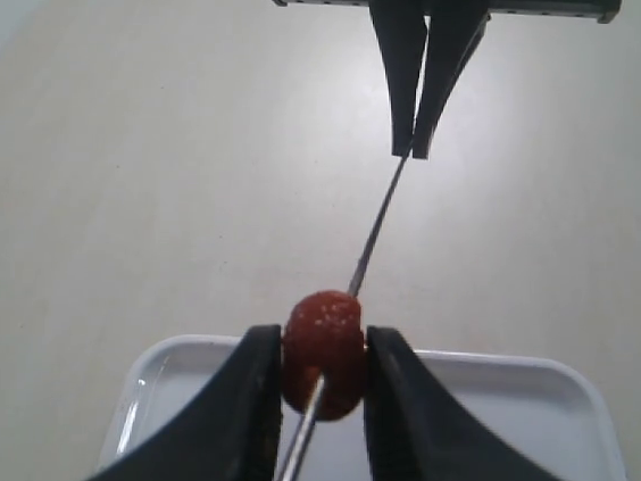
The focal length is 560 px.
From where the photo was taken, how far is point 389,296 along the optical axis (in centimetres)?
35.9

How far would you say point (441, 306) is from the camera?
35.4cm

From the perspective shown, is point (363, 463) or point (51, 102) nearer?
point (363, 463)

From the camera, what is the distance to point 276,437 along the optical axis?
0.117m

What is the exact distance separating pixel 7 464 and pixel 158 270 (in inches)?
5.24

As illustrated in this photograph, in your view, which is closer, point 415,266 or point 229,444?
point 229,444

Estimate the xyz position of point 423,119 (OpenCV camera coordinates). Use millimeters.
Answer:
(43, -50, 232)

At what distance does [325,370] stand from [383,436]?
0.016m

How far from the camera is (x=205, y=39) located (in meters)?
0.554

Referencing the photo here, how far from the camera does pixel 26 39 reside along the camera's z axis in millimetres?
550

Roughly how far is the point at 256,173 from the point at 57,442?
0.731 ft

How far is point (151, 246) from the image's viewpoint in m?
0.383

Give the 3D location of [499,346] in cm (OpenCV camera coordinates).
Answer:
(10.7, 6.3, 33.7)

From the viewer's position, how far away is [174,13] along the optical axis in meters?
0.586

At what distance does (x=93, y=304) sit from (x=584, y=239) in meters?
0.329

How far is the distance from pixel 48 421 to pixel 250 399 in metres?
0.266

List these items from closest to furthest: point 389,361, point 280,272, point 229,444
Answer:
point 229,444, point 389,361, point 280,272

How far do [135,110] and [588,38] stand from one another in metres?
0.448

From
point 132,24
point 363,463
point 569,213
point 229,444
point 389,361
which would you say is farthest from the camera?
point 132,24

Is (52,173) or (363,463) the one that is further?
(52,173)

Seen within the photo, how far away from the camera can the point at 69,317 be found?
0.346 m

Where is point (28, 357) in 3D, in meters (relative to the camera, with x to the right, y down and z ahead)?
(-0.168, 0.067, 0.329)

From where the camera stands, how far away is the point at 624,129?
0.470m
